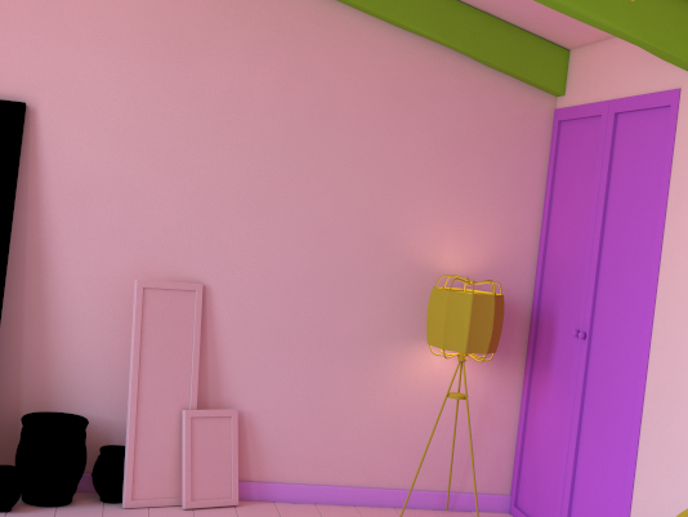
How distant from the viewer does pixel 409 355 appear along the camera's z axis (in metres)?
7.07

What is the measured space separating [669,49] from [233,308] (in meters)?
2.97

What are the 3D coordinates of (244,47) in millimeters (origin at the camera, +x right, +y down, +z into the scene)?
(-587, -1246, 6756)

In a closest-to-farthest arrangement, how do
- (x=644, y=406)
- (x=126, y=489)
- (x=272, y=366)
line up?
(x=644, y=406), (x=126, y=489), (x=272, y=366)

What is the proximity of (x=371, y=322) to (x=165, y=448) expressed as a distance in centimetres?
143

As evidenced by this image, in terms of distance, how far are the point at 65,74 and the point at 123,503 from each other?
8.04ft

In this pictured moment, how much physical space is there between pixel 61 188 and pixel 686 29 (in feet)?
11.7

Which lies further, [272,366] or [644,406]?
[272,366]

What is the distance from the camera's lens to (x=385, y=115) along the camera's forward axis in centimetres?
694

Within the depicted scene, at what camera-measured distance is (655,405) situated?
5.44 meters

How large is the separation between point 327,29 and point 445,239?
146 cm

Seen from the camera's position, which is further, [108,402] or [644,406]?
[108,402]

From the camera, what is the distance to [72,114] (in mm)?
6603

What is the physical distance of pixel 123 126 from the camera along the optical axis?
6.66 meters

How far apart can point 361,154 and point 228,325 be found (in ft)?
4.28

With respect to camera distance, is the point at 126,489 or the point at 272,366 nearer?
the point at 126,489

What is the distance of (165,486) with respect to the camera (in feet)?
21.7

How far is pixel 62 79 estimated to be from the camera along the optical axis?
6579 millimetres

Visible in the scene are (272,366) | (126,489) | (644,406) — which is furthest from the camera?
(272,366)

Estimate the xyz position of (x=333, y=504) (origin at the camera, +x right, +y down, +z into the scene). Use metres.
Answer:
(-0.07, 1.51, 7.02)

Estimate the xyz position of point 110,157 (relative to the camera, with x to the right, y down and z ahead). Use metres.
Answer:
(-1.35, -0.58, 6.66)

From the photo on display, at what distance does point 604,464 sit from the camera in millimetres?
5972

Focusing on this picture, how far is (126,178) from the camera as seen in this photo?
21.9 feet
